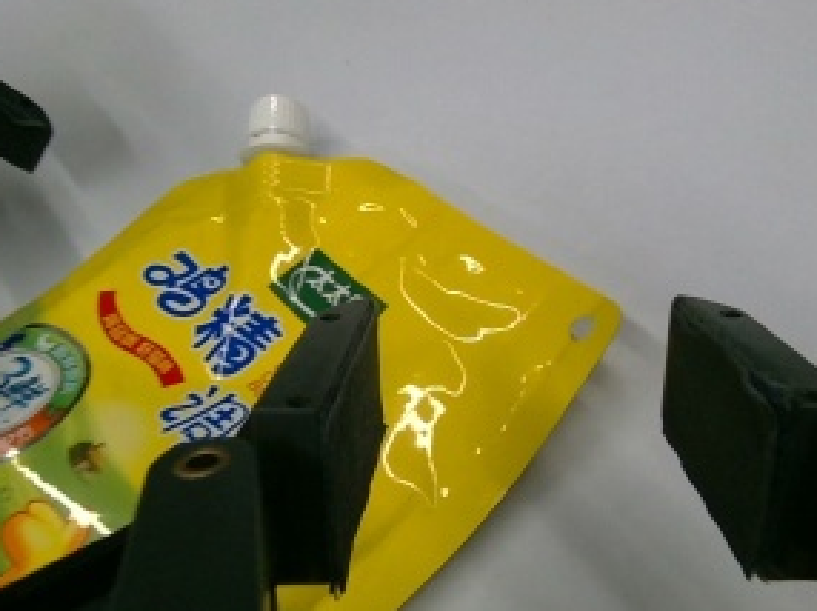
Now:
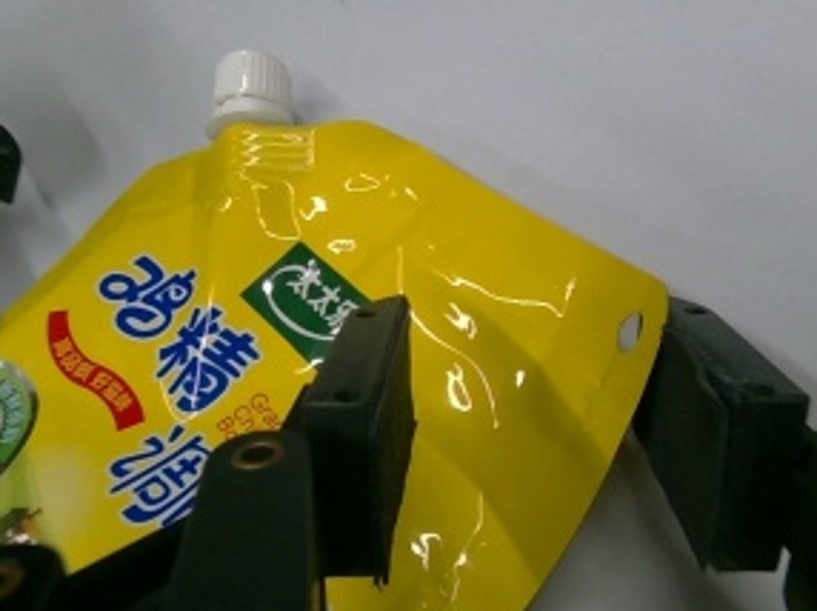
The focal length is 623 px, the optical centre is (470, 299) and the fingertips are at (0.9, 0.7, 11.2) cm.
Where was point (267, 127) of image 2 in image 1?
[292, 157]
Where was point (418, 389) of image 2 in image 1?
[392, 383]
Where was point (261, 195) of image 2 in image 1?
[285, 210]
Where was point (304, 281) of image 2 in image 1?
[320, 279]
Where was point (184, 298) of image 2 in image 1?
[217, 287]
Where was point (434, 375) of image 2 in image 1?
[424, 355]
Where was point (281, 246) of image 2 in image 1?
[302, 251]
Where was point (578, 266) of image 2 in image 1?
[539, 281]
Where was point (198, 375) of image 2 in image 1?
[230, 347]
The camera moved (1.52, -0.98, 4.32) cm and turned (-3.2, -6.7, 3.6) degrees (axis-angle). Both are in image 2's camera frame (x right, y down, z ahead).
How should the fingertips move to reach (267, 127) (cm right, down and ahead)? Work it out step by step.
Same point in image 1: (292, 157)
Lens distortion: small
Without the rotation = (292, 157) rotated by (3.2, 6.7, -3.6) degrees = (357, 133)
Disparity in x = 357 − 267 = 90 px
Pixels from centre = 357 − 470 = -113 px
Depth = (focal length × move right − pixels from centre × move ahead) ÷ disparity = (623 × 1.52 − (-113) × 4.32) ÷ 90 = (946.96 − (-488.16)) ÷ 90 = 1435.12 ÷ 90 = 15.9 cm
Right of the camera = (x − centre x) × depth ÷ focal length = (267 − 470) × 15.9 ÷ 623 = -5.2 cm
Down from the camera = (y − centre y) × depth ÷ focal length = (127 − 299) × 15.9 ÷ 623 = -4.4 cm
From the fingertips = (right, down, depth) − fingertips = (-5.2, -4.4, 15.9) − (0.9, 0.7, 11.2) = (-6.1, -5.1, 4.7) cm
Is that point where the fingertips would close? no
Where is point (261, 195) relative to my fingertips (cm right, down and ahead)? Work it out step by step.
Same point in image 1: (285, 210)
Lens distortion: small
Without the rotation = (285, 210) rotated by (3.2, 6.7, -3.6) degrees = (355, 187)
Disparity in x = 355 − 261 = 94 px
Pixels from centre = 355 − 470 = -115 px
Depth = (focal length × move right − pixels from centre × move ahead) ÷ disparity = (623 × 1.52 − (-115) × 4.32) ÷ 94 = (946.96 − (-496.8)) ÷ 94 = 1443.76 ÷ 94 = 15.4 cm
Right of the camera = (x − centre x) × depth ÷ focal length = (261 − 470) × 15.4 ÷ 623 = -5.2 cm
Down from the camera = (y − centre y) × depth ÷ focal length = (195 − 299) × 15.4 ÷ 623 = -2.6 cm
From the fingertips = (right, down, depth) − fingertips = (-5.2, -2.6, 15.4) − (0.9, 0.7, 11.2) = (-6.1, -3.3, 4.2) cm
Is that point where the fingertips would close? no
